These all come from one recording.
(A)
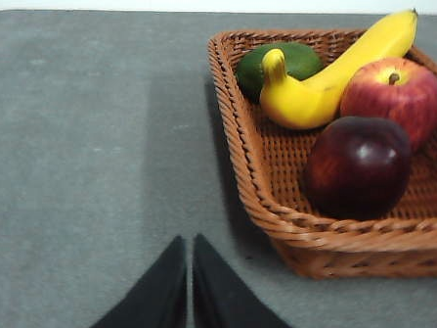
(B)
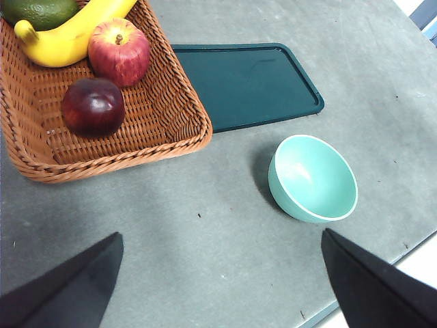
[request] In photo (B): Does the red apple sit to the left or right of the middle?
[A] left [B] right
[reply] A
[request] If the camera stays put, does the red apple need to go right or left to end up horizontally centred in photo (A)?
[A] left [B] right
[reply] A
